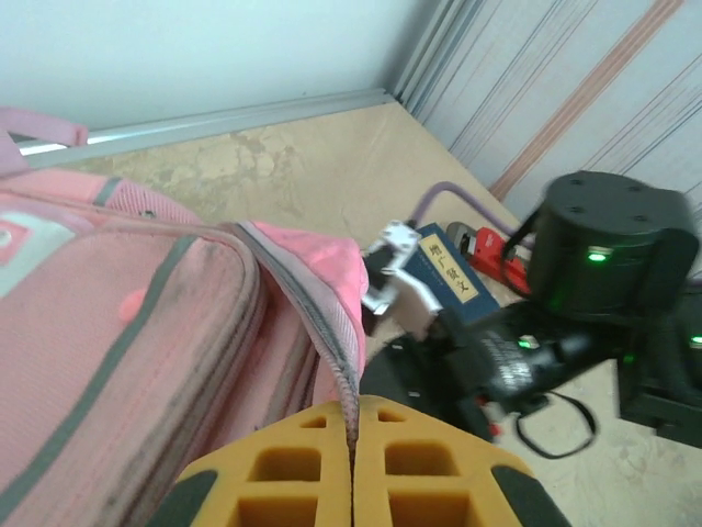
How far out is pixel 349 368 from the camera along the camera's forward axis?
8.8 centimetres

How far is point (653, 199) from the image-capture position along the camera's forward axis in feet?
0.680

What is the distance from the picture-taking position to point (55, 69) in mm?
430

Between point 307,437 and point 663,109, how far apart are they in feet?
2.244

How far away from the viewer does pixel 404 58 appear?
786 millimetres

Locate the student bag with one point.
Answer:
[132,307]

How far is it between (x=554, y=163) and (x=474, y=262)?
255 mm

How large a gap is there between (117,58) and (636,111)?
65.8 cm

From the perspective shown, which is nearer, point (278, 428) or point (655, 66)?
point (278, 428)

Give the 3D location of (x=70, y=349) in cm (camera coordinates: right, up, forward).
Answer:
(-15.6, -5.0, 24.0)

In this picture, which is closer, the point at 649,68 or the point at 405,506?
the point at 405,506

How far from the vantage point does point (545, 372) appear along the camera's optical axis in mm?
231

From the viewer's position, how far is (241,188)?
49.2 cm

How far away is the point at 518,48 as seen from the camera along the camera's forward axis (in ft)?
2.141

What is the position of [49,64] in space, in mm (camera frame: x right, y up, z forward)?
(-297, 197, 423)

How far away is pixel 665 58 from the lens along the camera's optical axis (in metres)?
0.538

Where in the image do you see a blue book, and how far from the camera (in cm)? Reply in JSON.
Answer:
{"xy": [444, 264], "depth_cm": 52.4}

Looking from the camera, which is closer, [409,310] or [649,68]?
[409,310]

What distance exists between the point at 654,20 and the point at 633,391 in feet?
1.754
